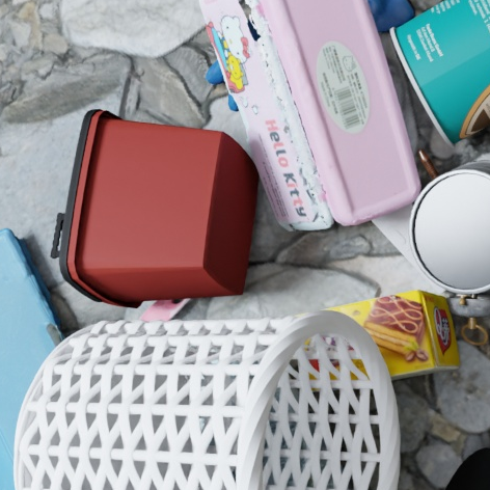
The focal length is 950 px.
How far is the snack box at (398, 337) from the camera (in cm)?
73.8
